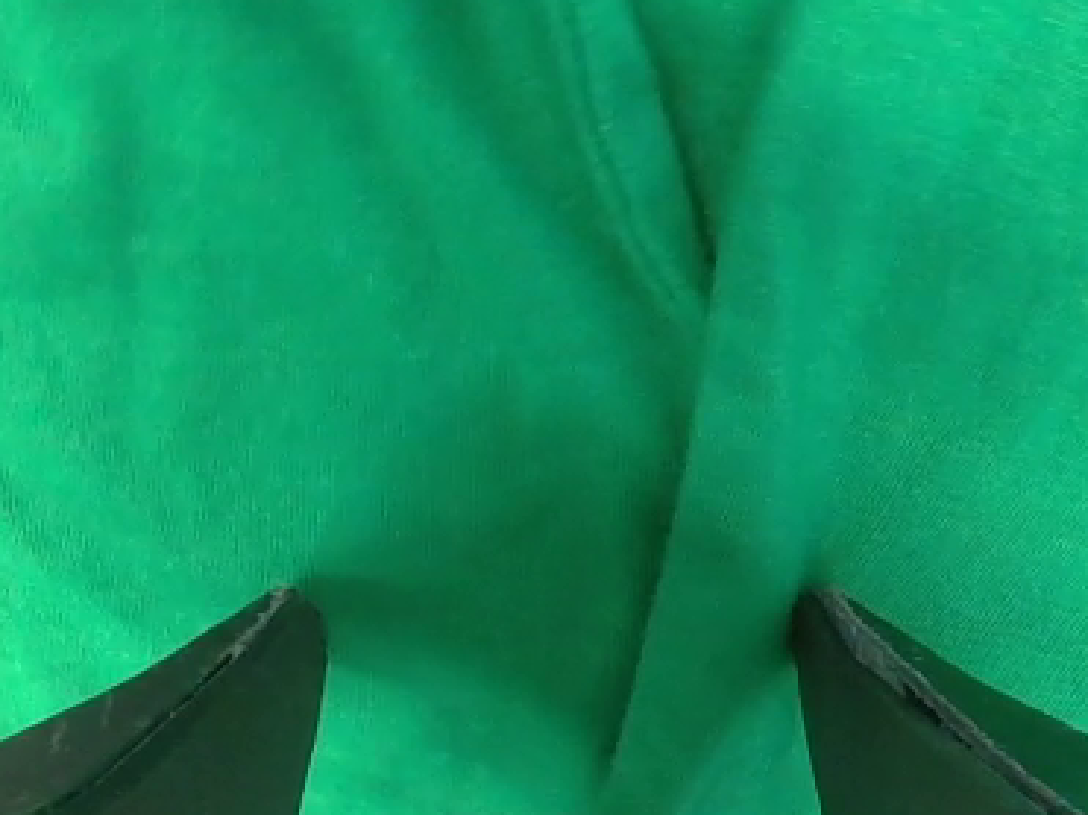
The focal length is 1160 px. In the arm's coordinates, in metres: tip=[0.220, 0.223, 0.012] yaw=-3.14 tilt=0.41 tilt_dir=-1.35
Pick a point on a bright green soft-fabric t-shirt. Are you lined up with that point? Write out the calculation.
Bright green soft-fabric t-shirt: pixel (555, 212)
Spot straight below the gripper: (554, 605)
Offset right in the image ~ 0.000 m
Offset up in the image ~ 0.052 m
Image right, in the arm's axes = (cos(yaw), sin(yaw)) = (cos(-3.14), sin(-3.14)) = (-1.000, -0.002)
Image up, in the arm's axes = (-sin(yaw), cos(yaw)) = (0.002, -1.000)
Move = offset right * image right + offset up * image up = 0.000 * (-1.000, -0.002) + 0.052 * (0.002, -1.000) = (0.000, -0.052) m
New position = tip + move = (0.220, 0.223) + (0.000, -0.052) = (0.220, 0.171) m
Length of the move = sqrt(0.000**2 + (-0.052)**2) = 0.052 m
Lined up (within 0.02 m)? 0.052 >= 0.02, so no
